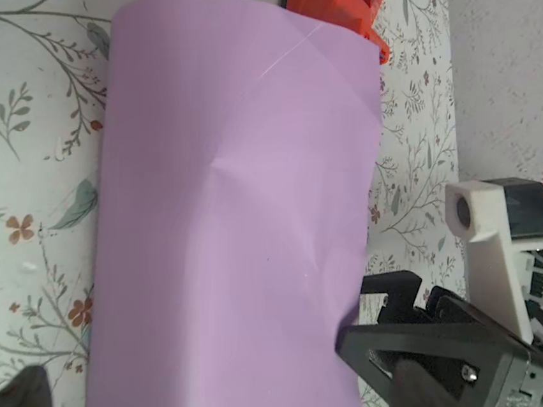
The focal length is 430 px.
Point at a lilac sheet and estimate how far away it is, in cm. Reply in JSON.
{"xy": [242, 118], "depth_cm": 18.0}
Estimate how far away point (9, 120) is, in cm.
19.0
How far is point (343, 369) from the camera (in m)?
0.231
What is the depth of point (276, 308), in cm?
19.6
